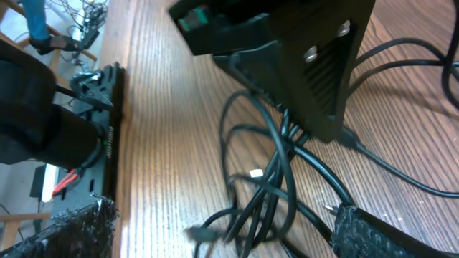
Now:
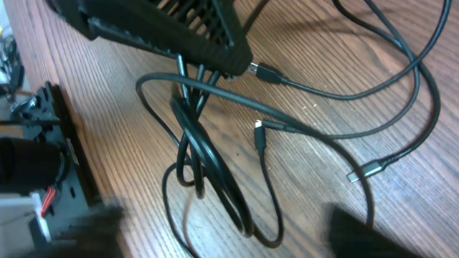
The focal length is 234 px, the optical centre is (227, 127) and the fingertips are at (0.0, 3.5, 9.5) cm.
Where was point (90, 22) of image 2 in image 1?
[226, 57]
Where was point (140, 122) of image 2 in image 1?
[188, 143]
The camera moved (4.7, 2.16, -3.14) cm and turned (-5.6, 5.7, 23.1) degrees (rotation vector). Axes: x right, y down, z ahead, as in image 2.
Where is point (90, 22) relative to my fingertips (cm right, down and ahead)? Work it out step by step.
Same point in image 1: (226, 57)
Lens distortion: small
Corrected for the turn = (226, 57) rotated by (5.6, -5.7, -23.1) degrees = (169, 42)
Disparity in x = 169 - 90 = 79 px
Pixels from centre = 169 - 227 = -58 px
Depth = (focal length × move right - pixels from centre × move ahead) / disparity = (234 × 4.7 - (-58) × (-3.14)) / 79 = (1099.8 - 182.12) / 79 = 917.68 / 79 = 11.6 cm
Right of the camera = (x - centre x) × depth / focal length = (90 - 227) × 11.6 / 234 = -6.8 cm
Down from the camera = (y - centre y) × depth / focal length = (22 - 127) × 11.6 / 234 = -5.2 cm
From the fingertips = (right, down, depth) - fingertips = (-6.8, -5.2, 11.6) - (0.0, 3.5, 9.5) = (-6.8, -8.7, 2.1) cm
Would the fingertips close on that exact spot? no
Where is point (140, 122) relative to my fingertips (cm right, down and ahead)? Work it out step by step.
Same point in image 1: (188, 143)
Lens distortion: small
Corrected for the turn = (188, 143) rotated by (5.6, -5.7, -23.1) degrees = (170, 140)
Disparity in x = 170 - 140 = 30 px
Pixels from centre = 170 - 227 = -57 px
Depth = (focal length × move right - pixels from centre × move ahead) / disparity = (234 × 4.7 - (-57) × (-3.14)) / 30 = (1099.8 - 178.98) / 30 = 920.82 / 30 = 30.7 cm
Right of the camera = (x - centre x) × depth / focal length = (140 - 227) × 30.7 / 234 = -11.4 cm
Down from the camera = (y - centre y) × depth / focal length = (122 - 127) × 30.7 / 234 = -0.7 cm
From the fingertips = (right, down, depth) - fingertips = (-11.4, -0.7, 30.7) - (0.0, 3.5, 9.5) = (-11.4, -4.2, 21.2) cm
Would the fingertips close on that exact spot? no
